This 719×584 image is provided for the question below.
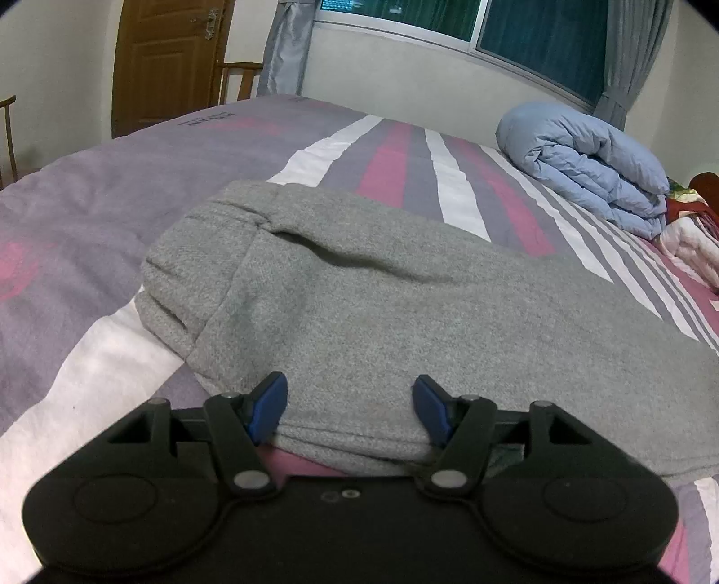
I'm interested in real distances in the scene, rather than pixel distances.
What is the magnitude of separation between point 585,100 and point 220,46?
1935 mm

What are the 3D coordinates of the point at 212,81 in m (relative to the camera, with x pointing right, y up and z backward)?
(-0.725, 1.153, -1.322)

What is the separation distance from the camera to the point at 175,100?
1376 millimetres

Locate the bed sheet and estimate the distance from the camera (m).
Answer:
[113,202], 0.241 m

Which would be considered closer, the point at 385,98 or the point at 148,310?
the point at 148,310

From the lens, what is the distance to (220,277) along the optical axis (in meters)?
0.155

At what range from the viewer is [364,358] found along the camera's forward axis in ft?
0.518

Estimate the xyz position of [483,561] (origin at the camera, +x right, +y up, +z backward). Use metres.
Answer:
(0.020, -0.040, -0.038)

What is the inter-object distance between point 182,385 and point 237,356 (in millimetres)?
30

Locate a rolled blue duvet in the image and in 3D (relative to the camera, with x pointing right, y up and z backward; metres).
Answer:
[584,166], at (0.615, 0.368, -0.672)

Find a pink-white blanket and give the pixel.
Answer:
(692,243)

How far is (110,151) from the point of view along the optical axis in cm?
34.7

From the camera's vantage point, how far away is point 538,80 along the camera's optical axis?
121.3cm

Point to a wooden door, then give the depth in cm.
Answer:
(166, 59), 121.8 cm

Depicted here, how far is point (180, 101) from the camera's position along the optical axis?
1.382 meters

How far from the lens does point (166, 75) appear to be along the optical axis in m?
1.278

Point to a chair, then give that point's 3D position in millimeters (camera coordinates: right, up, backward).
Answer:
[238, 77], at (-576, 1151, -1321)

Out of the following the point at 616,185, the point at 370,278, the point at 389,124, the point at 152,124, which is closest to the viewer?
the point at 370,278

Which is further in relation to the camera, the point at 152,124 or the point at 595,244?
the point at 152,124

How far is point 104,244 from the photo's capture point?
0.634 ft

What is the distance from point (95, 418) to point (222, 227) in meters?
0.126

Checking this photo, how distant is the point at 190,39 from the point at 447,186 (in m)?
1.715
